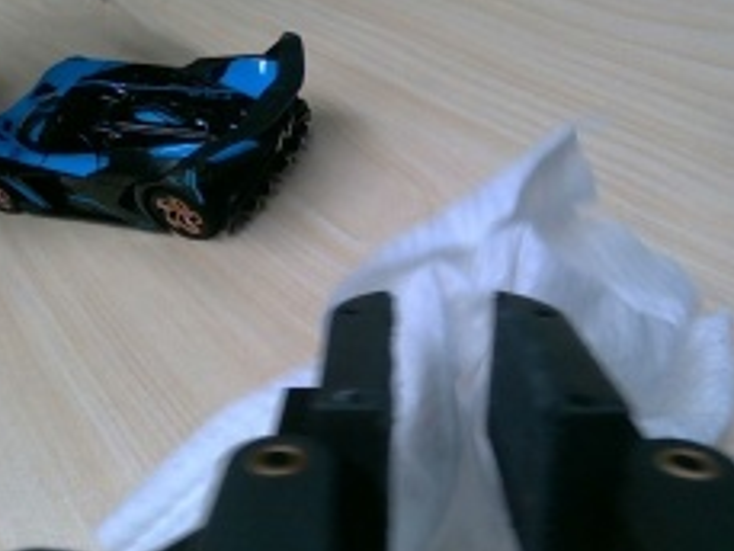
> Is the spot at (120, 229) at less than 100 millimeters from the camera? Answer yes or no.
No.
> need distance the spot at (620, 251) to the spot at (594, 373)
About 105 millimeters apart.
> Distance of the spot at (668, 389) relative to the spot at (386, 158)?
Close to 121 millimeters.
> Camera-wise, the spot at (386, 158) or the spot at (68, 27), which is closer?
The spot at (386, 158) is nearer the lens.
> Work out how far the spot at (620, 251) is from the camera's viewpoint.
Somewhere near 176 millimeters.
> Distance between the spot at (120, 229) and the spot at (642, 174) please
roughly 170 millimeters
